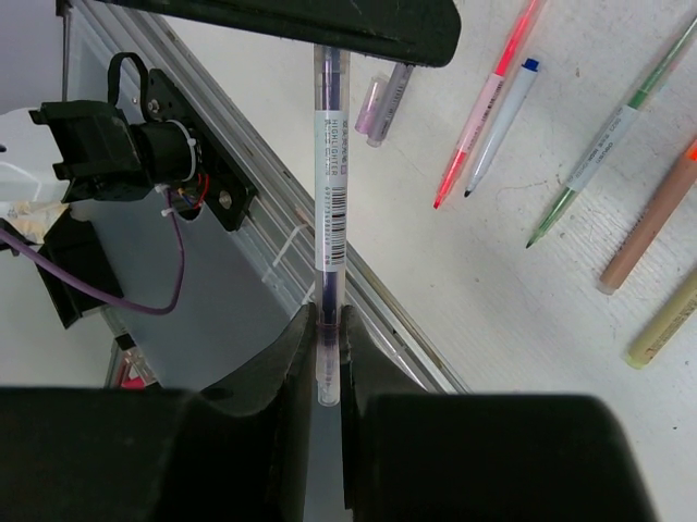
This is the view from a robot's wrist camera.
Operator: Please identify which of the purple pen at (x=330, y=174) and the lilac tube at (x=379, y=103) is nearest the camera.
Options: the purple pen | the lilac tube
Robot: the purple pen
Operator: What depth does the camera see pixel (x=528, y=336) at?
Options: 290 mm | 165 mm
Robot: 290 mm
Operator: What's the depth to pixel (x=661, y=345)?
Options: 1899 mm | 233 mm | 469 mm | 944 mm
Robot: 233 mm
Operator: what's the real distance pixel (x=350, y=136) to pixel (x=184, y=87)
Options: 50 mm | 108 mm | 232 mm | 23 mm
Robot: 232 mm
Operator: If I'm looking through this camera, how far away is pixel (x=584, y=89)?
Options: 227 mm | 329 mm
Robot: 227 mm
